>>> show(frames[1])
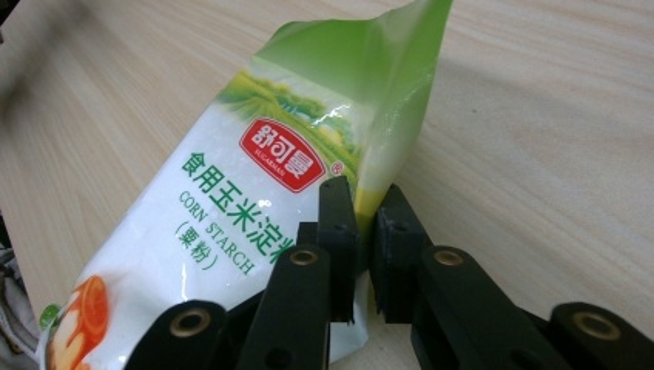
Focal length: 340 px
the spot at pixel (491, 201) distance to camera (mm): 120
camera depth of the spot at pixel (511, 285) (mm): 111
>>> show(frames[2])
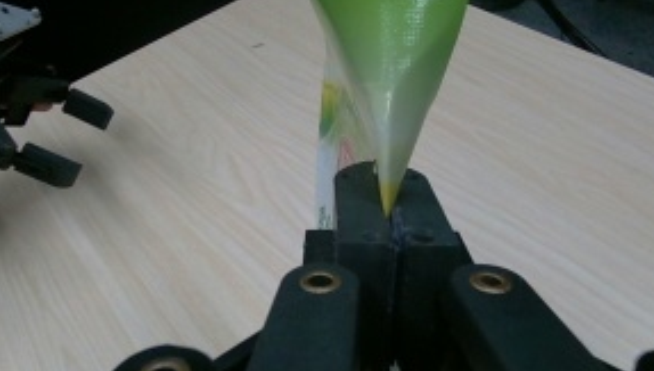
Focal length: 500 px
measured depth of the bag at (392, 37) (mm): 92
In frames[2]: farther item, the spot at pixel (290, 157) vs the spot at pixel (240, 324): spot at pixel (290, 157)
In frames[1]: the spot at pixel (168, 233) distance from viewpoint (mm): 124
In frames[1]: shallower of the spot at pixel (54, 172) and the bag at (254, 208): bag at (254, 208)
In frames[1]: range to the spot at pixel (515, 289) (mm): 110
